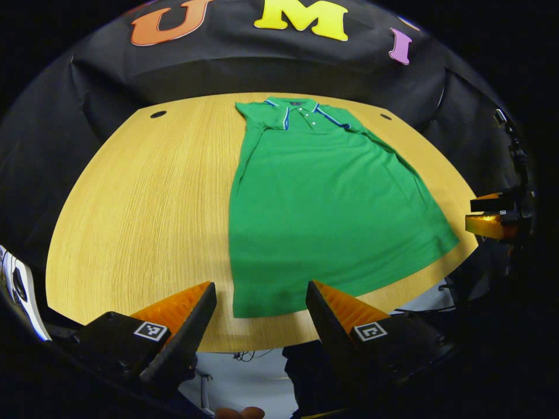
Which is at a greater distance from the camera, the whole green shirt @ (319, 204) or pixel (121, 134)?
Pixel (121, 134).
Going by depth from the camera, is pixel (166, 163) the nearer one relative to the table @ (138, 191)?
No.
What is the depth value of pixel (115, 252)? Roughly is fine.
~155 millimetres.
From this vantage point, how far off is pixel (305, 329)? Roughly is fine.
~141 millimetres.
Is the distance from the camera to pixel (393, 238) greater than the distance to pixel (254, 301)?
Yes.
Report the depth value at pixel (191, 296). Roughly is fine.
~105 millimetres.
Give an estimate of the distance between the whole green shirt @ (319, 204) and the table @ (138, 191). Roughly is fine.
~256 millimetres.
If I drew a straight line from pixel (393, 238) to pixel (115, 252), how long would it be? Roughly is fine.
~356 millimetres.
